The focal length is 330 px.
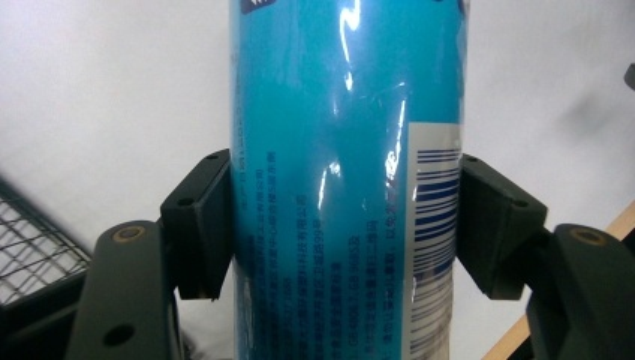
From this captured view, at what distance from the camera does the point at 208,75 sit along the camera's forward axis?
7.27 inches

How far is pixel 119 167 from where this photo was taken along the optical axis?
0.185m

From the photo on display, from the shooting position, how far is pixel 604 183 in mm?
209

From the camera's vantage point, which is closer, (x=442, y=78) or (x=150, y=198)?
(x=442, y=78)

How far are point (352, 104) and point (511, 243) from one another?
4.8 cm

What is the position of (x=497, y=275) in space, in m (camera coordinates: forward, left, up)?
(0.076, -0.042, -0.022)

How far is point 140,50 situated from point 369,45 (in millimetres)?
167

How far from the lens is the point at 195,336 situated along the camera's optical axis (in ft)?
0.653

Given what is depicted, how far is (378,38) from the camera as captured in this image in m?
0.062

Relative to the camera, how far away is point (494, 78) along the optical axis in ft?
0.644

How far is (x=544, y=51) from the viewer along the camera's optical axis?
19.8cm

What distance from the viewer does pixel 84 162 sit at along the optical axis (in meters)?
0.184

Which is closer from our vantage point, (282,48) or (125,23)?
(282,48)

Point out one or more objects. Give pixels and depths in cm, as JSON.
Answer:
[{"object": "blue can", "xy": [348, 180], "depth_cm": 6.5}]

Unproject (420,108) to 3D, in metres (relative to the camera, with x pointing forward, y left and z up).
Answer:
(0.066, -0.021, 0.015)

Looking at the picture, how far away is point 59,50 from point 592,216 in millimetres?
336

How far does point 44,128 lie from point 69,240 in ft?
0.213
